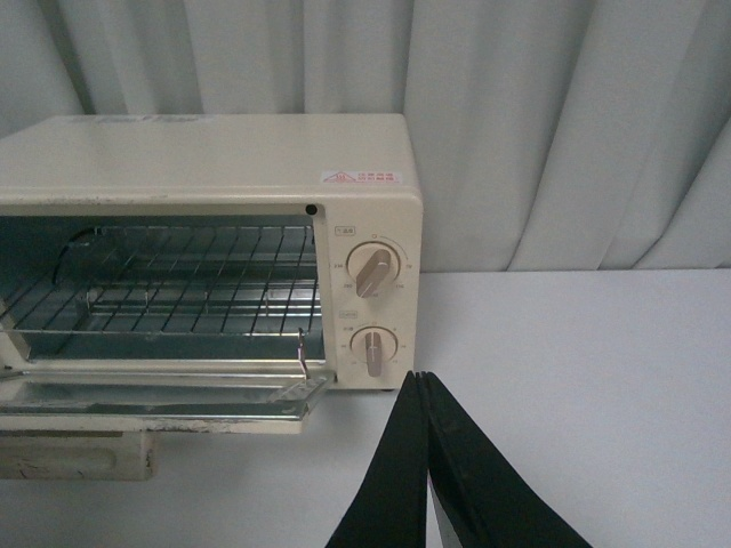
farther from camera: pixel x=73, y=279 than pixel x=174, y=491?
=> yes
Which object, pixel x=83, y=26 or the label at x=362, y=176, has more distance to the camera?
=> pixel x=83, y=26
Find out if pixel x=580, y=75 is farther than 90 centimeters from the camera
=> no
